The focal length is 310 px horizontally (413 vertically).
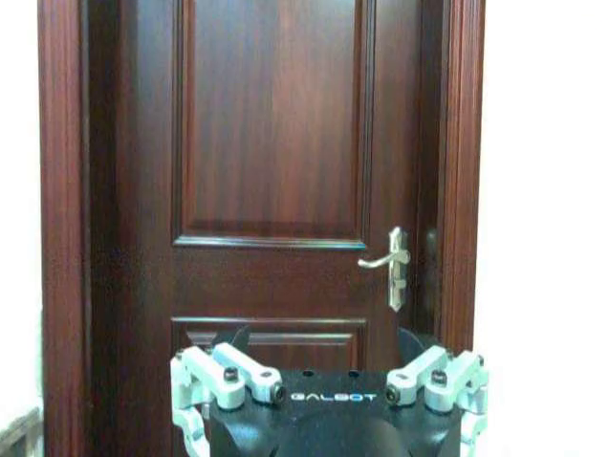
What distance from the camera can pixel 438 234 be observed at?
2.047 feet

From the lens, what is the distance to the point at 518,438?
24.47 inches

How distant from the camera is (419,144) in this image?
698mm

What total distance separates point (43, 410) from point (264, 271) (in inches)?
17.91

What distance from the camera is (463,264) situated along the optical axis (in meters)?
0.60

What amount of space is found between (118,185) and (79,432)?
0.36m

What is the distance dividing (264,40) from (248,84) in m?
0.08

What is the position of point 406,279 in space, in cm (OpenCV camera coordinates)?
(23.1, 8.7, 70.5)

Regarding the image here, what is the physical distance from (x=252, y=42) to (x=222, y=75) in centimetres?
8.5

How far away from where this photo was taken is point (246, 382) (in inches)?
5.07

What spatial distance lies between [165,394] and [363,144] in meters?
0.61

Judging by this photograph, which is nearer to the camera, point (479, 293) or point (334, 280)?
point (479, 293)

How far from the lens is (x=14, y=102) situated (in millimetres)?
594

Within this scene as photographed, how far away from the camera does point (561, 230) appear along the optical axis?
60.9 cm

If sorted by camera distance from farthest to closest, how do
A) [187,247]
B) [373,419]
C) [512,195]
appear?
[187,247], [512,195], [373,419]

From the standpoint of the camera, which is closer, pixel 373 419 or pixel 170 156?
pixel 373 419

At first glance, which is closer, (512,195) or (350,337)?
(512,195)

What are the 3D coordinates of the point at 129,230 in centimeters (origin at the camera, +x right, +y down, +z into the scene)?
(-37.6, 0.4, 67.3)

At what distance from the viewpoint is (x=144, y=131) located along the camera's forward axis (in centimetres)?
67.0

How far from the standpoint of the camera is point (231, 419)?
0.12 m

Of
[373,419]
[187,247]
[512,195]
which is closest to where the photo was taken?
[373,419]

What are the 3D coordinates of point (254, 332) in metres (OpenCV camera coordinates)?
(-0.113, 0.176, 0.705)

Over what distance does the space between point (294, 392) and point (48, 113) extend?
670 mm
